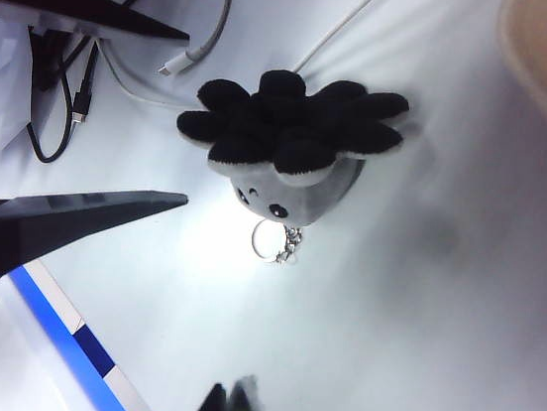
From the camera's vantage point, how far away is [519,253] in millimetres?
173

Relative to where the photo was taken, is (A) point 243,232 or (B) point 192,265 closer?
(A) point 243,232

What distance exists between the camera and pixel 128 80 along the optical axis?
343 mm

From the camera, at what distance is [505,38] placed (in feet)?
0.604

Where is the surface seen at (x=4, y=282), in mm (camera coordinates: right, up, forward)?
(-261, -74, 435)

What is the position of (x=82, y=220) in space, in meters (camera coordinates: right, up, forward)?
(-0.067, -0.005, 0.157)

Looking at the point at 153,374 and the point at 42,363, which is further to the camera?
the point at 42,363

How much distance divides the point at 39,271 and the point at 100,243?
0.114 metres

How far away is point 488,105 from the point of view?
0.608ft

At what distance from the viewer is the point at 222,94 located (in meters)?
0.204

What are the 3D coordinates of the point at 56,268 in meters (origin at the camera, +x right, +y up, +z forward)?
(-0.183, -0.053, 0.380)

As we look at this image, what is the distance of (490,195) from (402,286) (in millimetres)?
52

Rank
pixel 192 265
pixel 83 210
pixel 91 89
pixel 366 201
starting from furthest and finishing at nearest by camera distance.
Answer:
1. pixel 91 89
2. pixel 192 265
3. pixel 366 201
4. pixel 83 210

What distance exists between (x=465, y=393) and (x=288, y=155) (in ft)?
0.384

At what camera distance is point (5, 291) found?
0.432m

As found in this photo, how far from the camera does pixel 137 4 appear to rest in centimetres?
34.5

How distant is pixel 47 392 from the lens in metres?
0.367

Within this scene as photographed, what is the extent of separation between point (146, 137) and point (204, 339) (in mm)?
148

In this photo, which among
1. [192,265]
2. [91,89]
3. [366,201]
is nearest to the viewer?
[366,201]

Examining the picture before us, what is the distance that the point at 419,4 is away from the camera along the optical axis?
208mm

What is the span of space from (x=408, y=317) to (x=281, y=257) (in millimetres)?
72

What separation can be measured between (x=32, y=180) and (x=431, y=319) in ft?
1.252

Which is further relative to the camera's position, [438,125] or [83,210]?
[438,125]
